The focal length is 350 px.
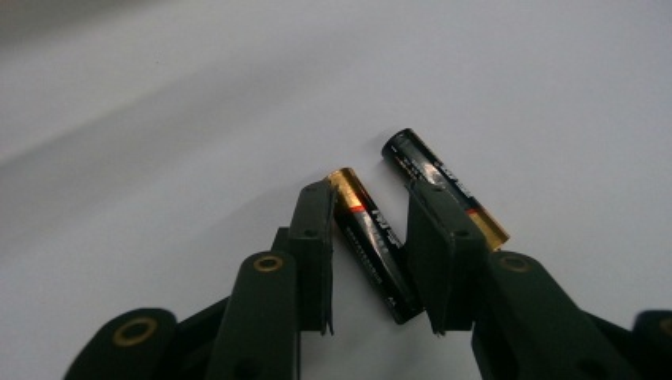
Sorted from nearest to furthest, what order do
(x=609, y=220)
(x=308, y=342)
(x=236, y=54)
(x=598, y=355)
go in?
(x=598, y=355), (x=308, y=342), (x=609, y=220), (x=236, y=54)

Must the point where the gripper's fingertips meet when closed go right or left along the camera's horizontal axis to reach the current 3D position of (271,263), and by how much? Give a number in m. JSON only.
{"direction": "left", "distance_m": 0.023}

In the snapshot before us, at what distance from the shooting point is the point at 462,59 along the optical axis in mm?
151

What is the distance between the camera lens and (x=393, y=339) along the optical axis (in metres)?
0.10

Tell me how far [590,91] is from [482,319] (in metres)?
0.13

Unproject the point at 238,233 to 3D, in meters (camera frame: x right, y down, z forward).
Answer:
(-0.032, 0.014, 0.114)

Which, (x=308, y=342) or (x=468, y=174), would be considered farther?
(x=468, y=174)

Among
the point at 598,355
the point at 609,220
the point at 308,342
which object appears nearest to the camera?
the point at 598,355

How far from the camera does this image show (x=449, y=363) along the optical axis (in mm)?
102

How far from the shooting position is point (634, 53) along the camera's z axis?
159 millimetres

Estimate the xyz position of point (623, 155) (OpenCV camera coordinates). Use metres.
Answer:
(0.114, -0.014, 0.135)

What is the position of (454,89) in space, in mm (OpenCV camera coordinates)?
(49, -42, 143)

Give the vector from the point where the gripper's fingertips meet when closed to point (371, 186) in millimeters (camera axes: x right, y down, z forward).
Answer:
(3, -9, 10)

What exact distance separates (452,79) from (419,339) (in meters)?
0.10

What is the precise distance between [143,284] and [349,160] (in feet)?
0.26

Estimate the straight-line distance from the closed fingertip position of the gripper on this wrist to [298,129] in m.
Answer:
0.04

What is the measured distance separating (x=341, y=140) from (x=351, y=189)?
37 mm

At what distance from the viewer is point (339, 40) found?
15.1 cm

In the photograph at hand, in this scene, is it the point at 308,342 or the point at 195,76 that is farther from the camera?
the point at 195,76

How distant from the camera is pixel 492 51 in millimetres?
154

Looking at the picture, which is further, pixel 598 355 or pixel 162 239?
pixel 162 239

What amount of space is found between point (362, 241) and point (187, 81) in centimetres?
9.5

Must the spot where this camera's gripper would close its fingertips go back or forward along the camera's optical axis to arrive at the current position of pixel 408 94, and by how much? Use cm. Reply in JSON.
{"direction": "forward", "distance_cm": 2.8}

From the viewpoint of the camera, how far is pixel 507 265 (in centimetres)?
6.8

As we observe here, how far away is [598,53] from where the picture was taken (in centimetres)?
15.8

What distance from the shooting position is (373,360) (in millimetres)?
101

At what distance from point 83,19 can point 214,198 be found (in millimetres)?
106
